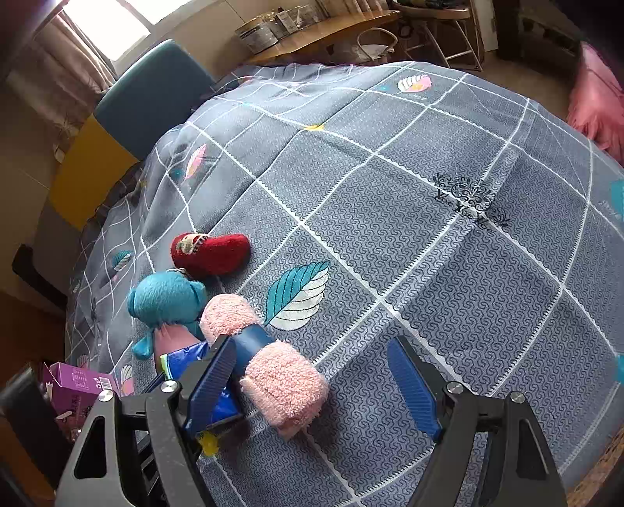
Prompt: How far is the point at [158, 249] from me, looking through this camera in centimeters? Answer in a sentence.
Response: The camera sees the point at [158, 249] at a depth of 33.6 centimeters.

Prompt: Roughly how far is the point at [390, 304] from the point at [348, 91] in the actual scene in centimeters? Answer in a sentence.
Response: The Euclidean distance from the point at [390, 304] to the point at [348, 91] measures 32.2 centimeters.

Prompt: Determine the distance from the point at [420, 278] to the point at [428, 222]. Use centimeters. Answer in a sentence.
Response: The vector from the point at [420, 278] to the point at [428, 222] has a length of 4.8 centimeters.

Prompt: Estimate depth: the point at [428, 222]. Use centimeters. Answer in a sentence.
Response: From where the picture was taken, the point at [428, 222] is about 17.0 centimeters away.

Prompt: How far from the camera would you say the point at [238, 352] is in centimeters? Answer in a sentence.
Response: The point at [238, 352] sits 16.1 centimeters from the camera.

Prompt: am i right that the point at [390, 304] is further from camera than the point at [348, 91]
Response: Nope

Prompt: Report the depth value at the point at [467, 156]. Use centimeters. Answer in a sentence.
Response: The distance from the camera to the point at [467, 156] is 17.0 centimeters.

Prompt: How far is the point at [420, 278] from me, looking through this camera in centimeters? Answer in a sentence.
Response: From the look of it, the point at [420, 278] is 15.8 centimeters from the camera.

